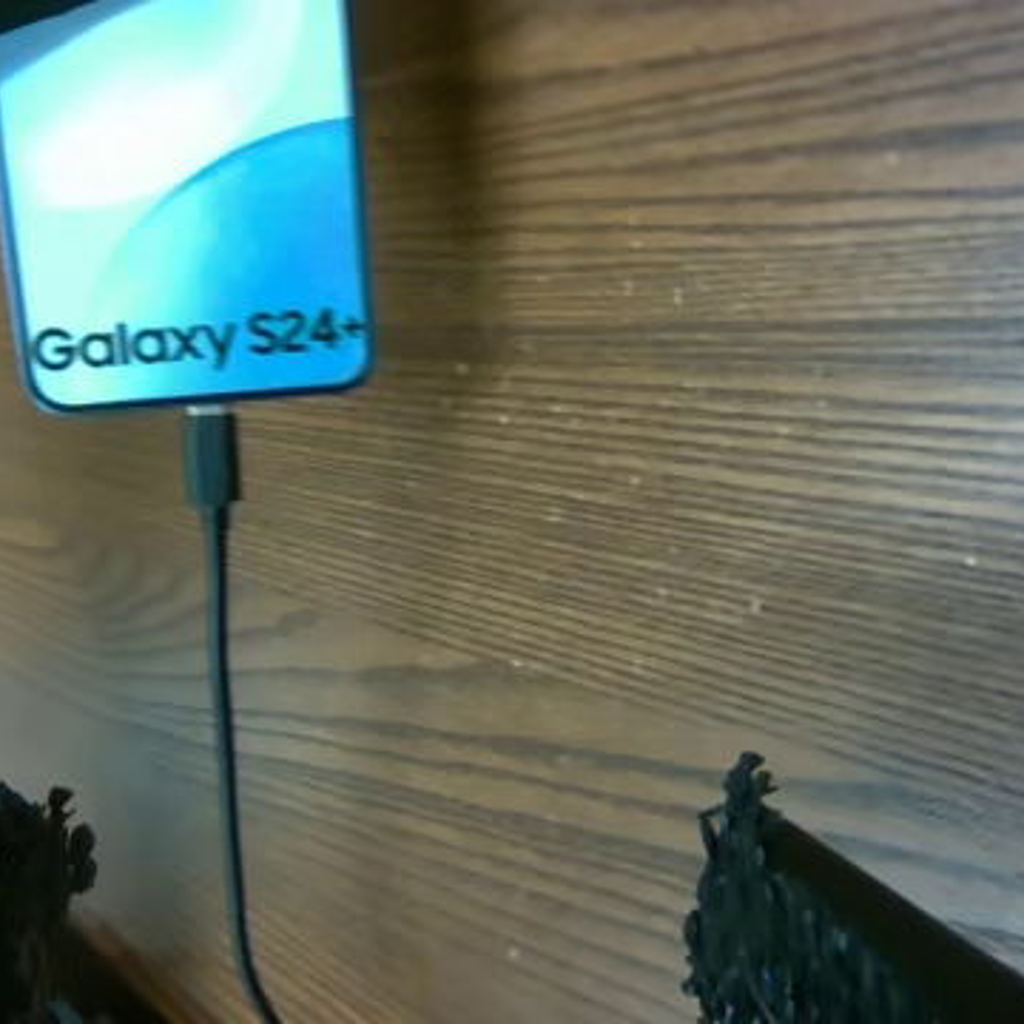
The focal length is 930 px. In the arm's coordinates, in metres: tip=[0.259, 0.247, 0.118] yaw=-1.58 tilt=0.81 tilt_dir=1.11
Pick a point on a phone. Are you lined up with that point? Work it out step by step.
Phone: at (169, 103)
Spot straight below the gripper: (834, 630)
Offset right in the picture: about -0.108 m
Offset up in the picture: about 0.107 m
Picture right, in the arm's axes = (cos(yaw), sin(yaw)) = (cos(-1.58), sin(-1.58)) = (-0.009, -1.000)
Picture up, in the arm's axes = (-sin(yaw), cos(yaw)) = (1.000, -0.009)
Move = offset right * picture right + offset up * picture up = -0.108 * (-0.009, -1.000) + 0.107 * (1.000, -0.009) = (0.108, 0.107) m
Target = tip + move = (0.259, 0.247) + (0.108, 0.107) = (0.367, 0.354) m
Distance to move = sqrt(0.108^2 + 0.107^2) = 0.152 m
Lined up (within 0.02 m)? 0.152 >= 0.02, so no
